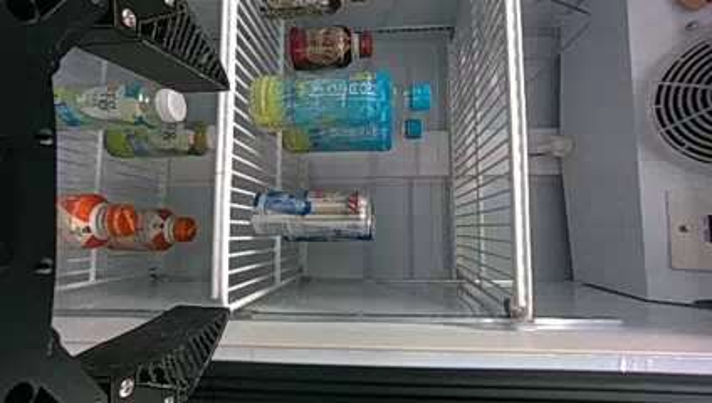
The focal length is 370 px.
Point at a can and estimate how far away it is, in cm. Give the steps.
Position in the image: (319, 215)
Endpoints: (254, 216), (373, 216)
Apparent span = 373 - 254 = 119 px
Physical span ≈ 13.5 cm
Distance from the camera = focal length · physical span / apparent span = 370 · 13.5 / 119 = 42.0 cm
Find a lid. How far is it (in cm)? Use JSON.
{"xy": [172, 106], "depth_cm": 44.0}
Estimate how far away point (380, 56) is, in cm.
69.6
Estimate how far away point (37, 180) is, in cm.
8.1
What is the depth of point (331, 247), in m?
0.68
